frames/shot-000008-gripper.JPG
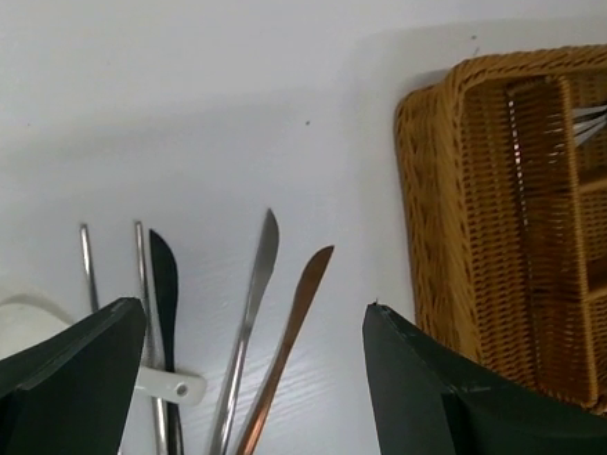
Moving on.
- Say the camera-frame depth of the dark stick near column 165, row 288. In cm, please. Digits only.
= 31.1
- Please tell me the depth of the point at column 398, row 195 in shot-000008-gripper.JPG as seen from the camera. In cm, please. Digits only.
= 40.4
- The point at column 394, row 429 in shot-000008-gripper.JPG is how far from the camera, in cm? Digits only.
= 11.2
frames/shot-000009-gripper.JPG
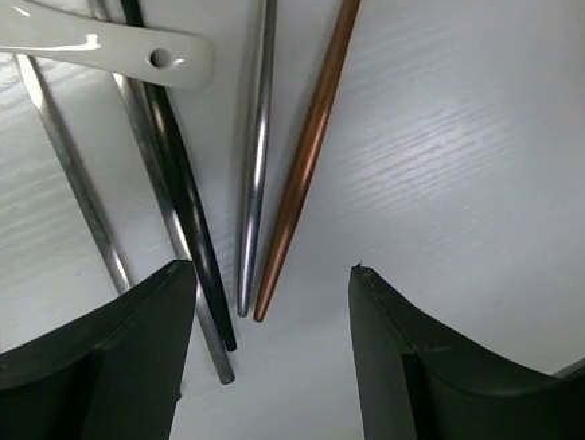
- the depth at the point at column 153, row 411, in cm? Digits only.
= 11.2
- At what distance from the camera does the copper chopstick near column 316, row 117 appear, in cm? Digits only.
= 19.5
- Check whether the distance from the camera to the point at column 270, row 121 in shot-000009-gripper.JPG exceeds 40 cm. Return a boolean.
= False
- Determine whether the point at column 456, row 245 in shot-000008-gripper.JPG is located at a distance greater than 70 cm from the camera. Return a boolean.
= False
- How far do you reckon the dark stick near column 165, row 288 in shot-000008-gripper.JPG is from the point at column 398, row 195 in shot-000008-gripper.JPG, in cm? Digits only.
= 18.6
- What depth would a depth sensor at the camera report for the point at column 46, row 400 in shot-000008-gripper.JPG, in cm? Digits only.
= 8.6
